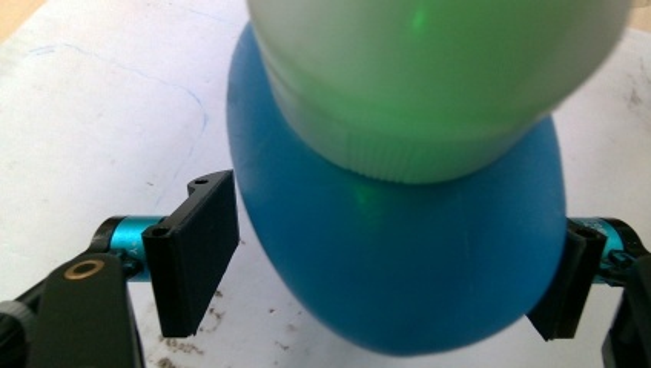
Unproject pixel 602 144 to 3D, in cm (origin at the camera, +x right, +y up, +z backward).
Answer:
(19.1, 2.7, -22.8)

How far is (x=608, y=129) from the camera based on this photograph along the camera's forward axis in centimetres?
23.2

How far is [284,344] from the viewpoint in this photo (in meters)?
0.190

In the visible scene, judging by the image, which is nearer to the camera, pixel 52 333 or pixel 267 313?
pixel 52 333

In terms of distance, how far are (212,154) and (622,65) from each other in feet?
1.022

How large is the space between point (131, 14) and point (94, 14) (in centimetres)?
3.3

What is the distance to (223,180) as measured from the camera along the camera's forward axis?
9.6 centimetres

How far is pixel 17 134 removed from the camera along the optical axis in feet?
0.804

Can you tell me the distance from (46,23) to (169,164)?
0.187 m

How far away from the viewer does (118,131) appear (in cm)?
24.3

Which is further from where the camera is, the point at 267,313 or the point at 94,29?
the point at 94,29

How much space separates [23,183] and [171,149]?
0.103 m

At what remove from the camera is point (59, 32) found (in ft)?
0.916

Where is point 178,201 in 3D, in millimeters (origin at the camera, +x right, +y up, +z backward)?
(-98, -12, -222)

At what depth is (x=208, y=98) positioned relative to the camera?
9.86 inches

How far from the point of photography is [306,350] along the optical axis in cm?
18.8

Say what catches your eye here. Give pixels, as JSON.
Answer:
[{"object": "white cap", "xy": [438, 75]}]

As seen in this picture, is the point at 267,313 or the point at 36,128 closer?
the point at 267,313
